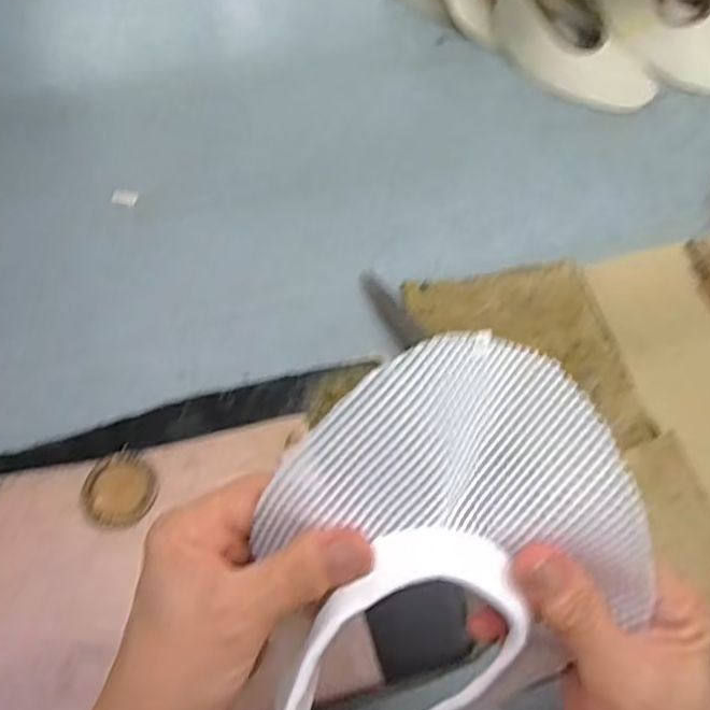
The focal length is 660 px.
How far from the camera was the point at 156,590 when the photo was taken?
0.924ft

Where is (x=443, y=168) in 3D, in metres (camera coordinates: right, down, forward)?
(0.089, -0.189, 0.644)

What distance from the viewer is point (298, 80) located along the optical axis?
0.681 metres

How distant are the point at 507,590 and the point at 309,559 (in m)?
0.077

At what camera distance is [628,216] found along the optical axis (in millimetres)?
637

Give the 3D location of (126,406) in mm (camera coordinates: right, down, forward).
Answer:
(-177, 37, 515)

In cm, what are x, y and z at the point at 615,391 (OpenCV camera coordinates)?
(20.2, 2.5, 52.9)

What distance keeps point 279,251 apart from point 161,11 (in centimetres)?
38.0

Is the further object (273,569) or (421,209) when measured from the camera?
(421,209)

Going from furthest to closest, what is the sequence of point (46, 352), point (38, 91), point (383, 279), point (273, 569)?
point (38, 91), point (383, 279), point (46, 352), point (273, 569)

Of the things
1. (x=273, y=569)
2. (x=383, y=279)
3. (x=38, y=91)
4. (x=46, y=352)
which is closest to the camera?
(x=273, y=569)

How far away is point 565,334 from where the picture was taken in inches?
21.93

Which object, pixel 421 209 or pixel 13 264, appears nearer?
pixel 13 264

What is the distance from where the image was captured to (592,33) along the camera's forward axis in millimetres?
733

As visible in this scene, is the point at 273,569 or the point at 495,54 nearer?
the point at 273,569

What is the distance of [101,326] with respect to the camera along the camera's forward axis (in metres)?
0.538

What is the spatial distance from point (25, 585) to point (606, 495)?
33.7 centimetres

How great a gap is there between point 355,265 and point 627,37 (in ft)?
1.450

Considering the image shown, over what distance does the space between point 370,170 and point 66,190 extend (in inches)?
11.48

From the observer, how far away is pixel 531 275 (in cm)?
58.3

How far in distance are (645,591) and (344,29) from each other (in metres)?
0.684

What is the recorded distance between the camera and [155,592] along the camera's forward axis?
0.281 metres

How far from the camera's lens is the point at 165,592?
0.919ft
